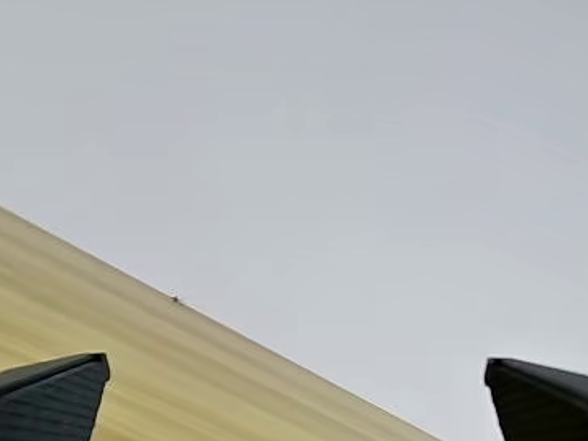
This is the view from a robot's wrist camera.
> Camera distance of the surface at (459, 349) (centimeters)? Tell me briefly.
In camera coordinates, the surface at (459, 349) has a depth of 69.1 cm.
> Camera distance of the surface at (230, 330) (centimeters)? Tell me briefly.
In camera coordinates, the surface at (230, 330) has a depth of 65.6 cm.
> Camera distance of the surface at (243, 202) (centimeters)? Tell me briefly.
In camera coordinates, the surface at (243, 202) has a depth of 62.5 cm.
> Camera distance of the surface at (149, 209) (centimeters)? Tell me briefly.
In camera coordinates, the surface at (149, 209) has a depth of 60.7 cm.
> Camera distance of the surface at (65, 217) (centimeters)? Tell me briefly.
In camera coordinates, the surface at (65, 217) has a depth of 59.3 cm.
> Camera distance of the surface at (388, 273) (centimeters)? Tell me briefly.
In camera coordinates, the surface at (388, 273) has a depth of 66.5 cm.
